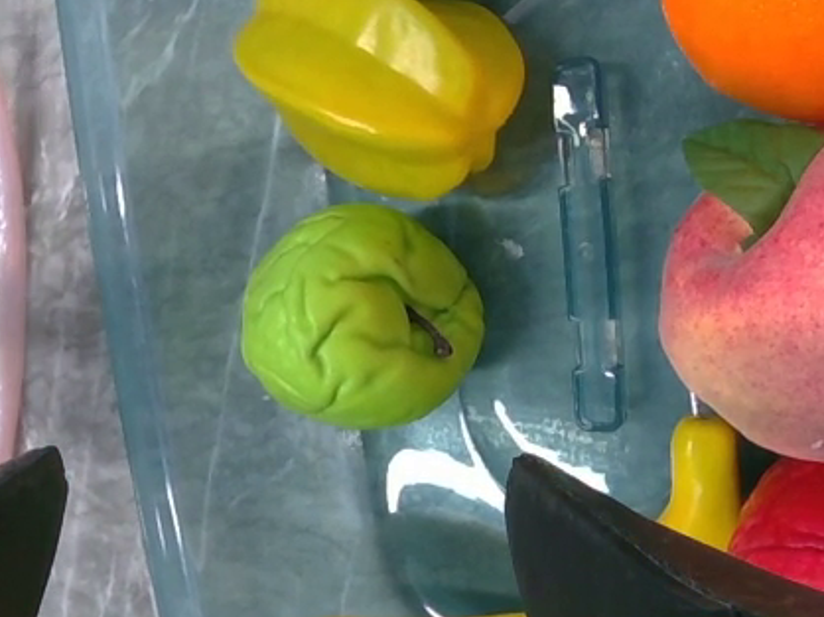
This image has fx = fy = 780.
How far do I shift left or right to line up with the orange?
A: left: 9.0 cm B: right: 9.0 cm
B
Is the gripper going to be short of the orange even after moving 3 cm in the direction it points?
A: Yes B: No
A
